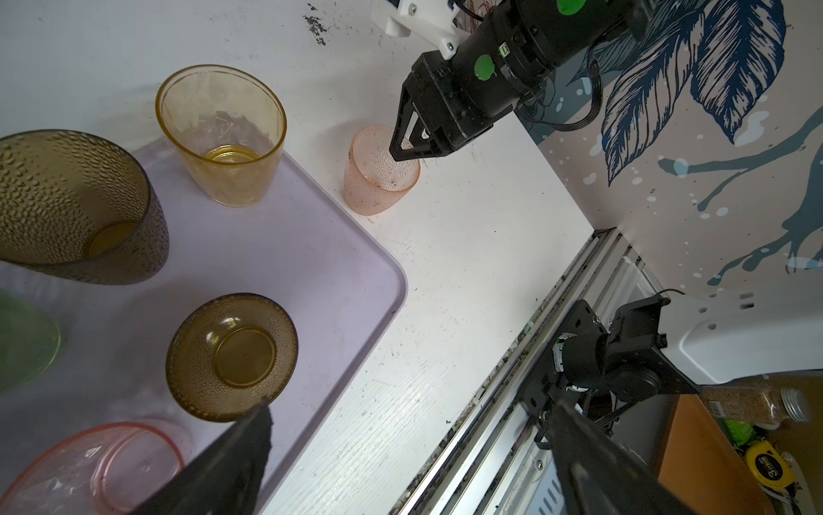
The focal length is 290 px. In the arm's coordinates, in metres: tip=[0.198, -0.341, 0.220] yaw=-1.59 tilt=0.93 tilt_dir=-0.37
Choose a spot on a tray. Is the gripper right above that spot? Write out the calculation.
Tray: pixel (287, 249)
Spot straight below the gripper: (312, 393)
Error right in the picture ~ -0.039 m
Error up in the picture ~ 0.125 m
Picture right, in the arm's axes = (cos(yaw), sin(yaw)) = (cos(-1.59), sin(-1.59)) = (-0.019, -1.000)
Picture up, in the arm's axes = (-sin(yaw), cos(yaw)) = (1.000, -0.019)
Move = error right * picture right + error up * picture up = -0.039 * (-0.019, -1.000) + 0.125 * (1.000, -0.019) = (0.126, 0.037) m
New position = tip + move = (0.198, -0.341) + (0.126, 0.037) = (0.324, -0.304) m
Distance to move = sqrt(0.126**2 + 0.037**2) = 0.131 m
Lined up (within 0.02 m)? 0.131 >= 0.02, so no
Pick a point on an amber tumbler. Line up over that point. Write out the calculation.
Amber tumbler: pixel (218, 106)
Spot straight below the gripper: (312, 393)
Error right in the picture ~ -0.113 m
Error up in the picture ~ 0.217 m
Picture right, in the arm's axes = (cos(yaw), sin(yaw)) = (cos(-1.59), sin(-1.59)) = (-0.019, -1.000)
Picture up, in the arm's axes = (-sin(yaw), cos(yaw)) = (1.000, -0.019)
Move = error right * picture right + error up * picture up = -0.113 * (-0.019, -1.000) + 0.217 * (1.000, -0.019) = (0.219, 0.109) m
New position = tip + move = (0.198, -0.341) + (0.219, 0.109) = (0.417, -0.232) m
Distance to move = sqrt(0.219**2 + 0.109**2) = 0.245 m
Lined up before the move (within 0.02 m)? 0.245 >= 0.02, so no
